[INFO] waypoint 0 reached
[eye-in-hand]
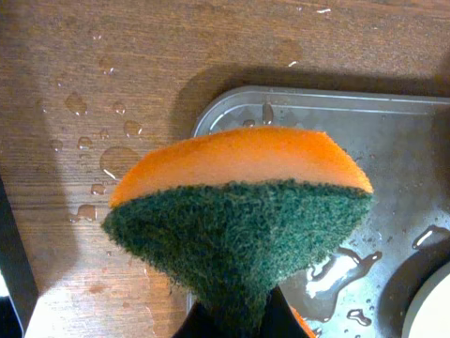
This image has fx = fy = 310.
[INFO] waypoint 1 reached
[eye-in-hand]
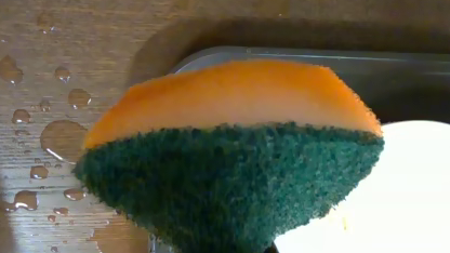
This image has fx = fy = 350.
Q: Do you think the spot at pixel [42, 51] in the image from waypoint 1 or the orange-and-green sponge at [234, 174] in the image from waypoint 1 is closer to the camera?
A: The orange-and-green sponge at [234, 174] in the image from waypoint 1.
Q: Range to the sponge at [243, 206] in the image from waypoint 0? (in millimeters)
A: About 62 mm.
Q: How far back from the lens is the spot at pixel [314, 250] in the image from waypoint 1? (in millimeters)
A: About 271 mm.
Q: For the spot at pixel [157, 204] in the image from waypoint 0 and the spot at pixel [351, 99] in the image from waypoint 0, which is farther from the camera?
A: The spot at pixel [351, 99] in the image from waypoint 0.
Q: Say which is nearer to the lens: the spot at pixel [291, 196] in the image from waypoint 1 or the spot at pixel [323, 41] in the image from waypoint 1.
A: The spot at pixel [291, 196] in the image from waypoint 1.
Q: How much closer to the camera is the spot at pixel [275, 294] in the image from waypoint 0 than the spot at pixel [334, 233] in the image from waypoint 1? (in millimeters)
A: 197 mm.
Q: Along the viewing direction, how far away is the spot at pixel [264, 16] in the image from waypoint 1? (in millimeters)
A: About 214 mm.
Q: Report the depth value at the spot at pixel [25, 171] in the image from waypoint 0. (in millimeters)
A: About 237 mm.
